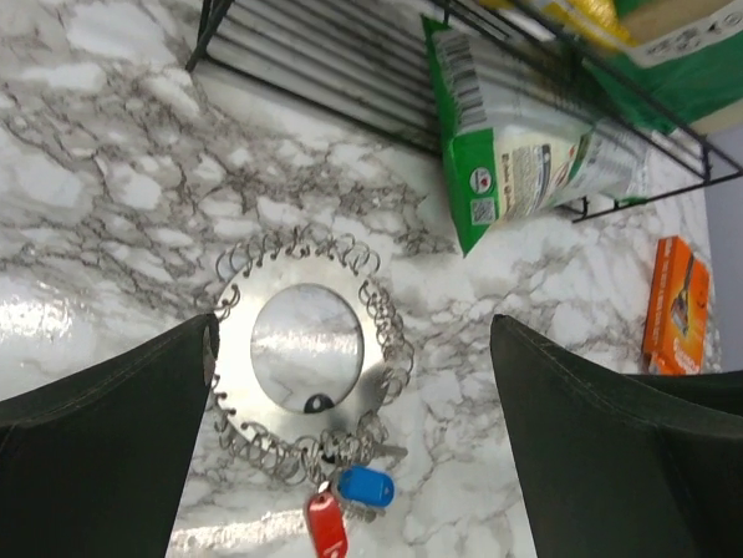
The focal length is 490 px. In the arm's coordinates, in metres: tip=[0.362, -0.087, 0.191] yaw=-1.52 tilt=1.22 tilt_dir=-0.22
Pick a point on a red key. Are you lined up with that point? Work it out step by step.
Red key: at (324, 515)
Where the gripper would land if it went straight down: (190, 357)
Gap right in the image ≈ 0.093 m
Gap up in the image ≈ -0.097 m
Image right, in the arm's axes = (cos(yaw), sin(yaw)) = (cos(-1.52), sin(-1.52)) = (0.051, -0.999)
Image up, in the arm's axes = (-sin(yaw), cos(yaw)) = (0.999, 0.051)
Move = gap right × image right + gap up × image up = 0.093 × (0.051, -0.999) + (-0.097) × (0.999, 0.051) = (-0.092, -0.098) m
New position = tip + move = (0.362, -0.087) + (-0.092, -0.098) = (0.270, -0.185) m
Distance to move = √((-0.092)² + (-0.098)²) = 0.134 m
Lined up (within 0.02 m)? 0.134 ≥ 0.02, so no
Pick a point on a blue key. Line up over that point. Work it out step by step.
Blue key: at (365, 486)
Where the gripper would land if it went straight down: (190, 357)
Gap right in the image ≈ 0.122 m
Gap up in the image ≈ -0.082 m
Image right, in the arm's axes = (cos(yaw), sin(yaw)) = (cos(-1.52), sin(-1.52)) = (0.051, -0.999)
Image up, in the arm's axes = (-sin(yaw), cos(yaw)) = (0.999, 0.051)
Move = gap right × image right + gap up × image up = 0.122 × (0.051, -0.999) + (-0.082) × (0.999, 0.051) = (-0.076, -0.126) m
New position = tip + move = (0.362, -0.087) + (-0.076, -0.126) = (0.286, -0.213) m
Distance to move = √((-0.076)² + (-0.126)²) = 0.147 m
Lined up before the move (within 0.02 m)? 0.147 ≥ 0.02, so no
